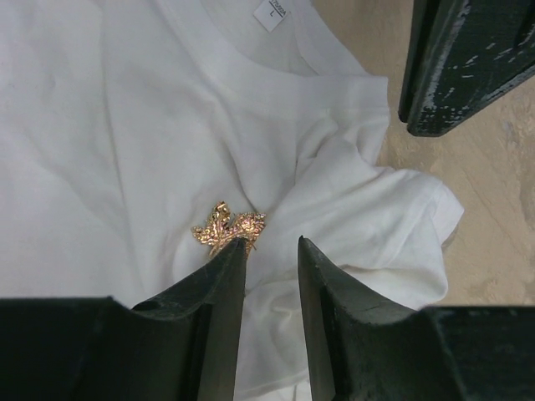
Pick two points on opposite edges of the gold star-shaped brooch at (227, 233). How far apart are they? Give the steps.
Actual span ≈ 3.1 cm
Edges: (210, 251), (249, 212)
Span in pixels = √((249 − 210)² + (251 − 212)²) = 55 px
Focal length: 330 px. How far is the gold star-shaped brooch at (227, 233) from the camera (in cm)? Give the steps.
Distance = focal length × actual span ÷ span in pixels = 330 × 3.1 ÷ 55 = 18.6 cm
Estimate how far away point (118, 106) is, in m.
0.163
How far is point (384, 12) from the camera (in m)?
0.221
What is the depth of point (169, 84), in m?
0.169
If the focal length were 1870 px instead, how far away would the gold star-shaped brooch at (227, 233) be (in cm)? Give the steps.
Distance = focal length × actual span ÷ span in pixels = 1870 × 3.1 ÷ 55 = 105.4 cm
